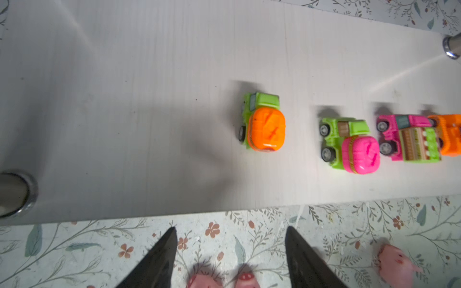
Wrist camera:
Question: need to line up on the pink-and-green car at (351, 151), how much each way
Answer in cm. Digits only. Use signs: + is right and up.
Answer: +9.9, +2.4

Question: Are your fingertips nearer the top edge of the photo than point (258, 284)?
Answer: yes

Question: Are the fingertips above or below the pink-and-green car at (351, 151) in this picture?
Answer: below

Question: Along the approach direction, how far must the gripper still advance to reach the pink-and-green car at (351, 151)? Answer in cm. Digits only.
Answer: 5.2

